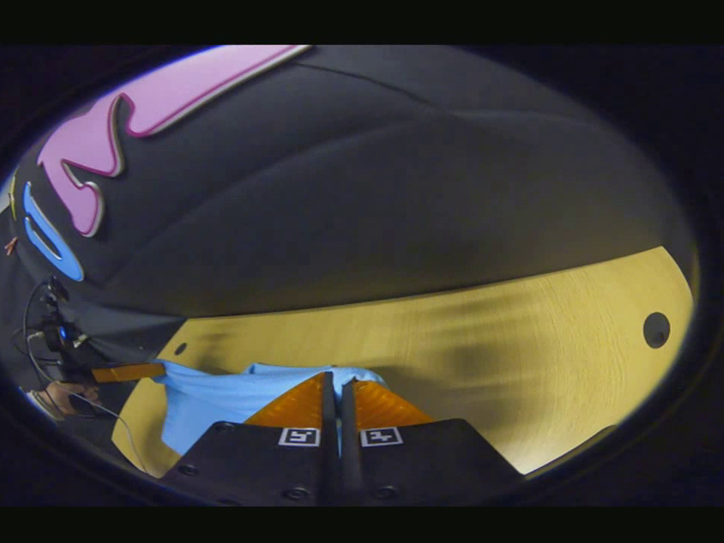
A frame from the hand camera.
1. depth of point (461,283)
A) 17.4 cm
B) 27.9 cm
B
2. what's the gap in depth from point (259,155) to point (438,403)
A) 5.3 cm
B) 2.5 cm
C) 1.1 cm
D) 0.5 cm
A
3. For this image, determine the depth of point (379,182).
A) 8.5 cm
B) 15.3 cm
B
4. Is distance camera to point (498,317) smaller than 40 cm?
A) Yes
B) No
A
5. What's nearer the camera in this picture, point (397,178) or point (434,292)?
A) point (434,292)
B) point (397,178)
B
